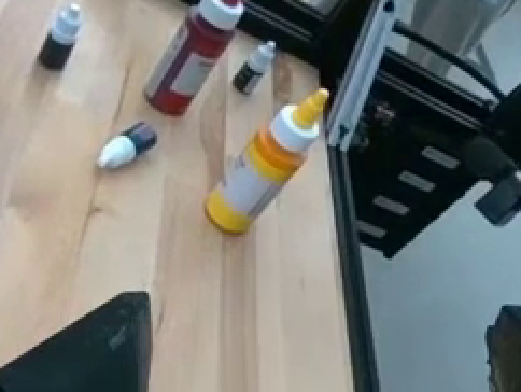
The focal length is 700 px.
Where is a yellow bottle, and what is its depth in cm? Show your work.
Position in the image: (270, 158)
Opposite edges: (250, 140), (291, 175)
Size in pixels = √((291 - 250)² + (175 - 140)²) = 54 px
Actual size ≈ 3.3 cm
Distance = focal length × actual size / size in pixels = 700 × 3.3 / 54 = 42.8 cm
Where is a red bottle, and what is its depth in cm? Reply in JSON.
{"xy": [203, 35], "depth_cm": 46.5}
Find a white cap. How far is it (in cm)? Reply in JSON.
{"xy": [65, 29], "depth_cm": 45.8}
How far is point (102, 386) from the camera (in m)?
0.080
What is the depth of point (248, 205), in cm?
45.0
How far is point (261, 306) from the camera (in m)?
0.441
